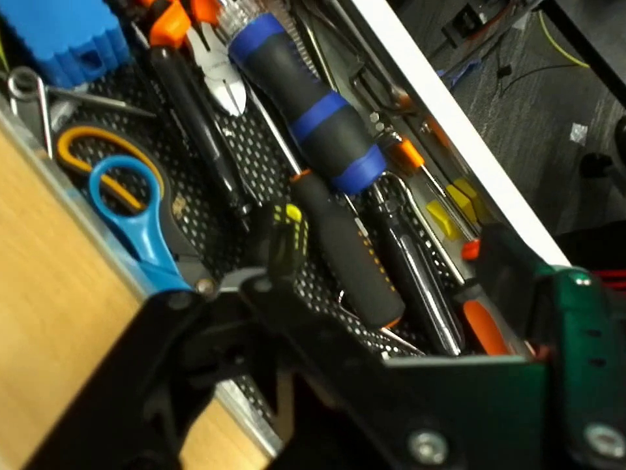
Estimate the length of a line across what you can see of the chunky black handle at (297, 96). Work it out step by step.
True size ≈ 14.2 cm
Opposite edges: (241, 28), (371, 184)
Size in the image = √((371 − 241)² + (184 − 28)²) = 203 px
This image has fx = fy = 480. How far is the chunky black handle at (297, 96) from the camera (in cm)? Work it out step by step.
Distance = focal length × true size ÷ size in the image = 480 × 14.2 ÷ 203 = 33.6 cm
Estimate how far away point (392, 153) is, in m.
0.365
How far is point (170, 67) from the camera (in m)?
0.332
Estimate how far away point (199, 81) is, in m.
0.344
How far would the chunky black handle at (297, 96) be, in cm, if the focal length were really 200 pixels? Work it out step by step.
Distance = focal length × true size ÷ size in the image = 200 × 14.2 ÷ 203 = 14.0 cm
